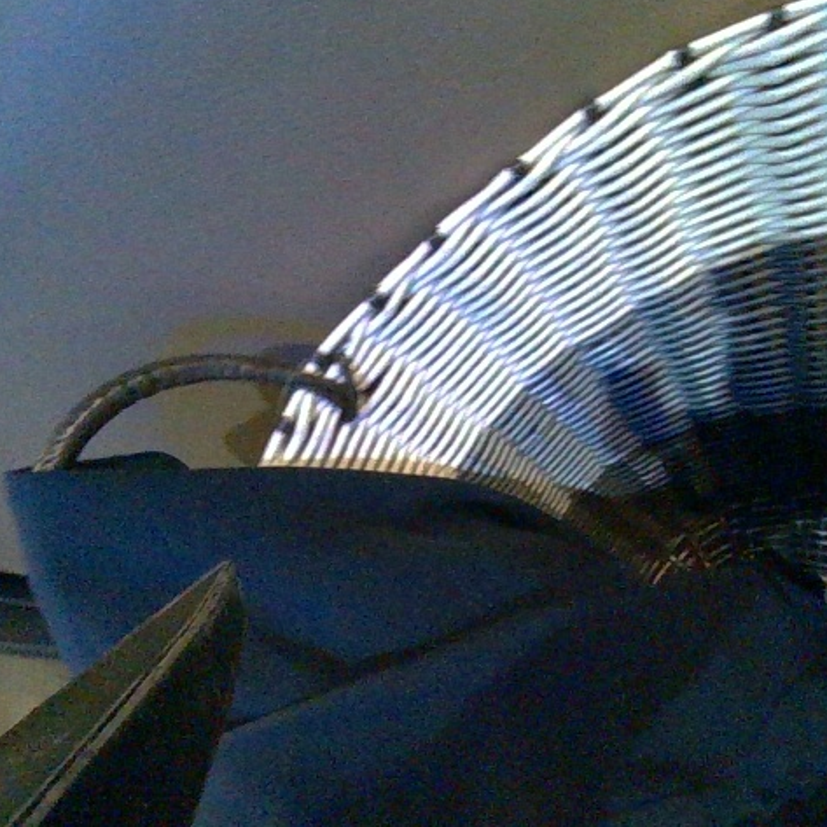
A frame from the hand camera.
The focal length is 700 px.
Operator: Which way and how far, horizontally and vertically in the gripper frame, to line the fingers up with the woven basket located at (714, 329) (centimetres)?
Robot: 14 centimetres right, 9 centimetres down
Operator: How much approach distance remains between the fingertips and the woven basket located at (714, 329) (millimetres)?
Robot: 294 millimetres
